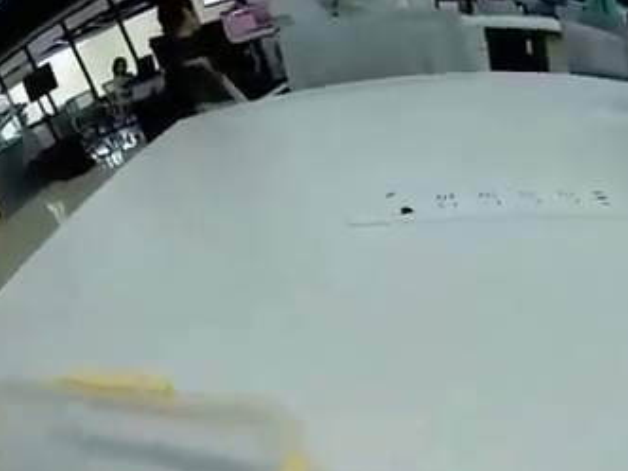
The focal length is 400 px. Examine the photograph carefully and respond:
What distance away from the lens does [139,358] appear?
256 millimetres

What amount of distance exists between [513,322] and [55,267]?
48.6 cm

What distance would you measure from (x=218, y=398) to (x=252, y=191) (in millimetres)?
283

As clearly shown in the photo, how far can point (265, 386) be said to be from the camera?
0.219 meters

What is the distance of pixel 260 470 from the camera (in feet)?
0.565

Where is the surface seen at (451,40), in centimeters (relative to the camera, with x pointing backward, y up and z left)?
(-81.4, 45.3, -34.3)

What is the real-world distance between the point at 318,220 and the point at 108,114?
16.750 feet

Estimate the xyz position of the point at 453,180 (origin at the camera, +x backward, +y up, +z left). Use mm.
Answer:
(-389, 58, -144)

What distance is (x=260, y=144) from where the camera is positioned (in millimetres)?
608

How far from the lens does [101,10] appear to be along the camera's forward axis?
437.2 centimetres

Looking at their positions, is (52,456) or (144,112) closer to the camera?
(52,456)

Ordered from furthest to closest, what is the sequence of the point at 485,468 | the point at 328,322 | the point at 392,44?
the point at 392,44
the point at 328,322
the point at 485,468

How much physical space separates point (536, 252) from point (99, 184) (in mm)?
3928

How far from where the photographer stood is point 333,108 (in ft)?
2.303

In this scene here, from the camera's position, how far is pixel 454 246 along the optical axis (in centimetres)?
29.9

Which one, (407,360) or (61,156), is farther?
(61,156)

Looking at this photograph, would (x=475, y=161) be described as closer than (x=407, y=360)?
No

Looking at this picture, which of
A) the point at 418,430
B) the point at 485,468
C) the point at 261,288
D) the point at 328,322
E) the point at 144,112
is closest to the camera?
the point at 485,468

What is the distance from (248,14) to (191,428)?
288.5 centimetres

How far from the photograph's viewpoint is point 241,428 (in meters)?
0.196

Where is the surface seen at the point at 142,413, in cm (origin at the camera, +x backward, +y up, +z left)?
(-21.2, -11.0, 10.3)

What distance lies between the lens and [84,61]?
461.7cm

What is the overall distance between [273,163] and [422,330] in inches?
13.67
